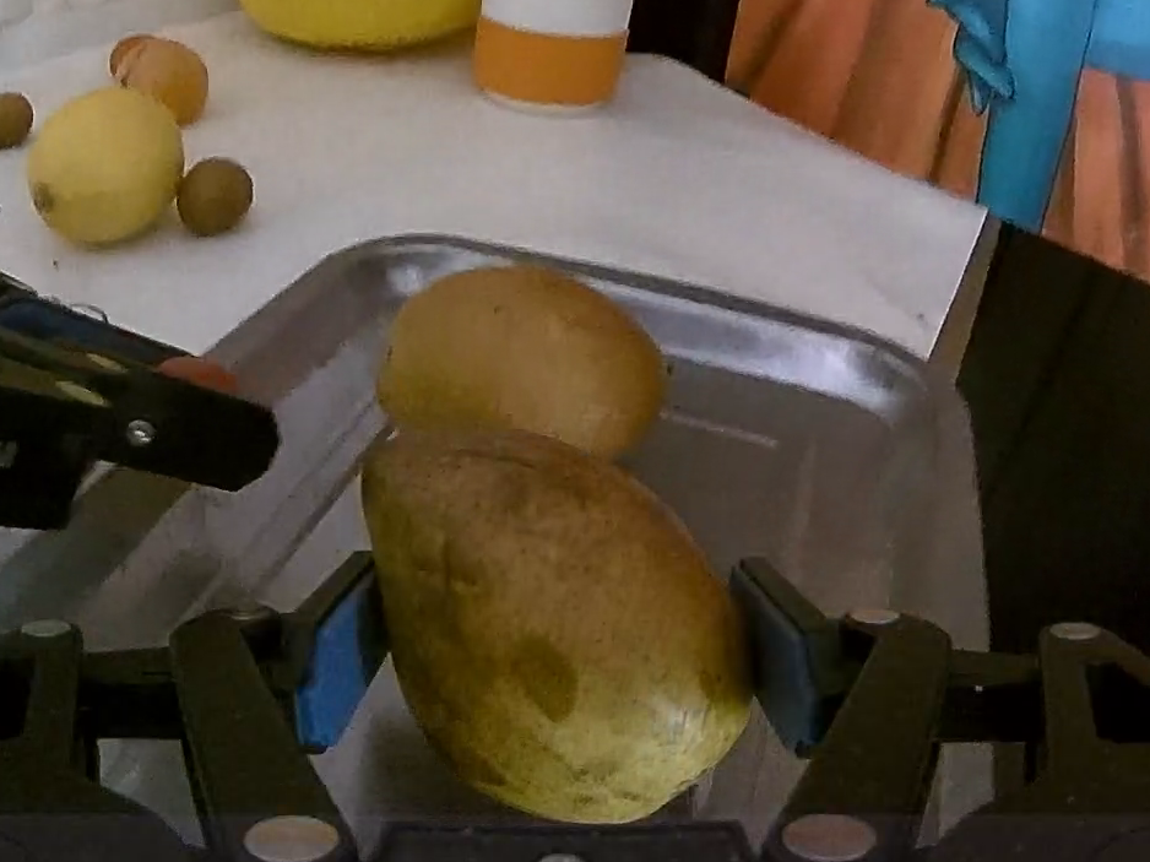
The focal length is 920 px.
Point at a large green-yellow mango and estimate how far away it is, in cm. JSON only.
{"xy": [568, 652], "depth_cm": 10.7}
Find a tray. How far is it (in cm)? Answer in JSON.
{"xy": [813, 448], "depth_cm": 25.3}
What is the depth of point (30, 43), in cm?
43.4
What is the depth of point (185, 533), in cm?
19.5
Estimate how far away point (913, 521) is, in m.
0.222
